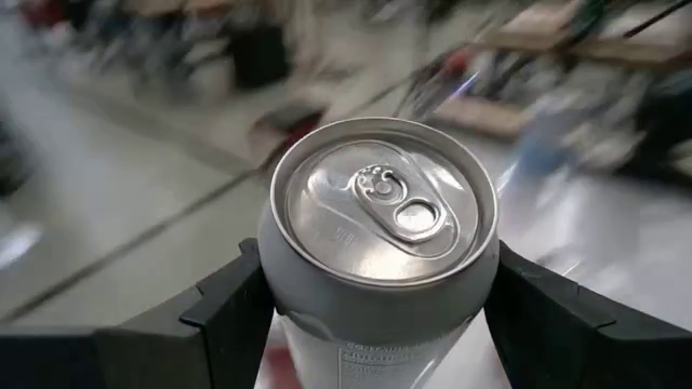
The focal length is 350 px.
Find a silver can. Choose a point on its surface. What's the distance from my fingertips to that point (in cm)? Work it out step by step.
Where the fingertips would meet: pixel (381, 258), depth ≈ 11.0 cm
Silver can: pixel (378, 223), depth ≈ 8.0 cm
Forward = object depth - fingertip depth = 8.0 - 11.0 = -3.0 cm
Right of the fingertips ≈ -0.3 cm
Down from the fingertips ≈ -1.3 cm
Distance = sqrt(forward^2 + right^2 + down^2) = sqrt((-3.0)^2 + (-0.3)^2 + (-1.3)^2) = 3.3 cm
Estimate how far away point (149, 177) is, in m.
2.294
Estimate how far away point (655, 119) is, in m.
0.501
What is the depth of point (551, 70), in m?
1.356
